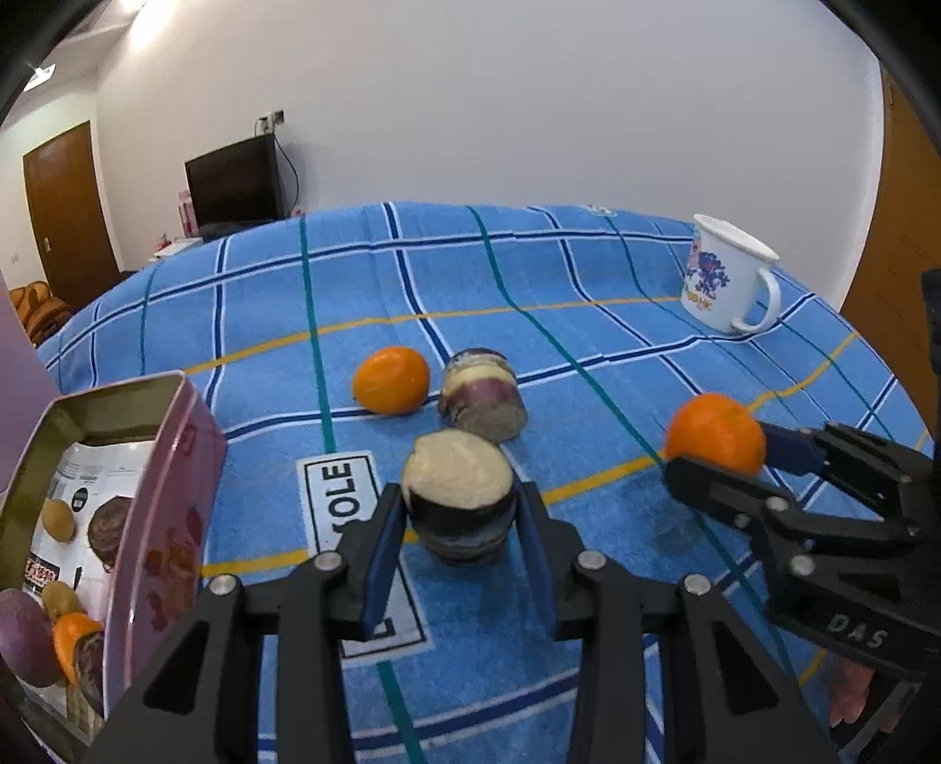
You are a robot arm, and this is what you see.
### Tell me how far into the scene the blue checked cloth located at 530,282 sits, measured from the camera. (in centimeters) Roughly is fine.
about 30 centimeters

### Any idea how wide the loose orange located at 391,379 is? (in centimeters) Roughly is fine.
about 4 centimeters

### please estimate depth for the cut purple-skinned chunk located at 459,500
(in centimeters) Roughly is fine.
about 10 centimeters

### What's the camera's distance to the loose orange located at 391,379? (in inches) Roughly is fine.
about 7 inches

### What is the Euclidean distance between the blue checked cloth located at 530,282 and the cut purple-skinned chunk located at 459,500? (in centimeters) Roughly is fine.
about 25 centimeters

